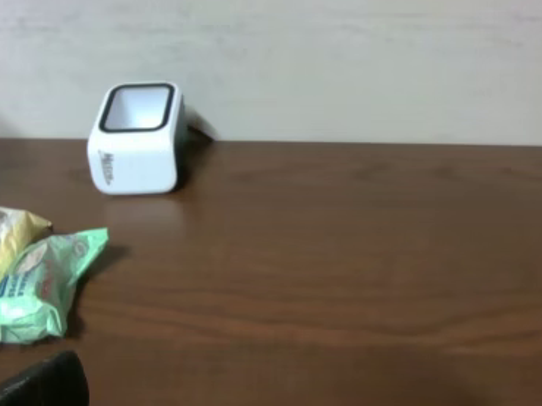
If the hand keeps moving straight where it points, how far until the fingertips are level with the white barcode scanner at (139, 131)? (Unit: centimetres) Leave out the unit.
40
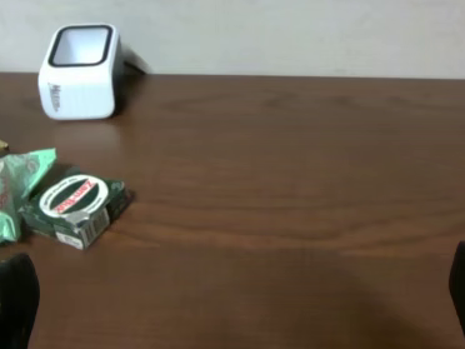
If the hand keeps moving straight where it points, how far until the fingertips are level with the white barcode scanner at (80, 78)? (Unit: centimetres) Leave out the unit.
38
